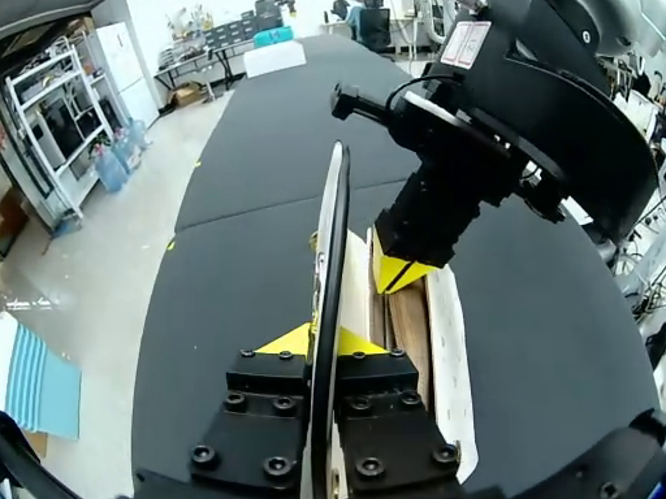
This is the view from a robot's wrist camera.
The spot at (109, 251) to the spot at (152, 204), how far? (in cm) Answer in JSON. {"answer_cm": 56.4}
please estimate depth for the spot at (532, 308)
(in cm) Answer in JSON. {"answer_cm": 27.7}
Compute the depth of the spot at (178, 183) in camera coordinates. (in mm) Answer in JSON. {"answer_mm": 2111}
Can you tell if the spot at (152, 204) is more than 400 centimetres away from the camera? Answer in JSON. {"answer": false}
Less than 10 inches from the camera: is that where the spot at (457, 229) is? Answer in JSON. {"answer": true}
